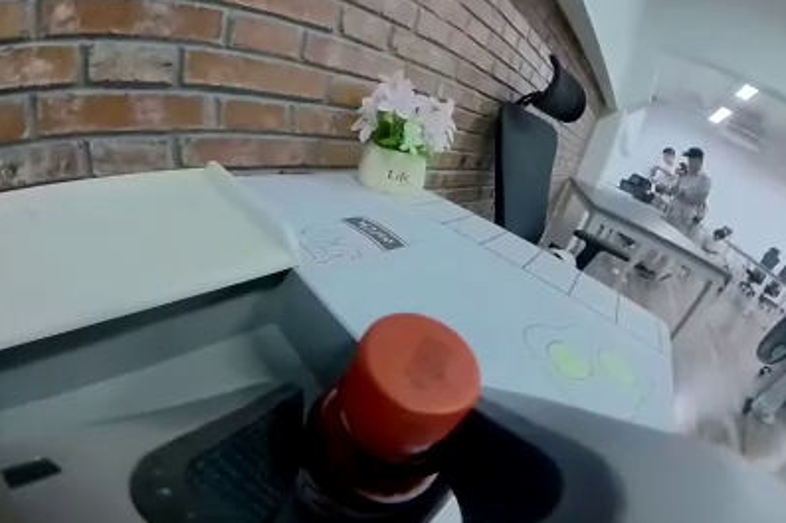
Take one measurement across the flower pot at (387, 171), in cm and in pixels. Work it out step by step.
Physical size ≈ 11.9 cm
Opposite edges: (361, 163), (425, 180)
Apparent size = sqrt((425 - 361)^2 + (180 - 163)^2) = 66 px
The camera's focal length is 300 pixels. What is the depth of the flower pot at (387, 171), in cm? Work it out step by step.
Depth = focal length * physical size / apparent size = 300 * 11.9 / 66 = 54.1 cm
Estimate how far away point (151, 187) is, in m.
0.185
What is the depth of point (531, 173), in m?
0.944
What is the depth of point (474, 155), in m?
0.917
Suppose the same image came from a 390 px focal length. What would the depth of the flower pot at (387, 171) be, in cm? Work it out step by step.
Depth = focal length * physical size / apparent size = 390 * 11.9 / 66 = 70.3 cm
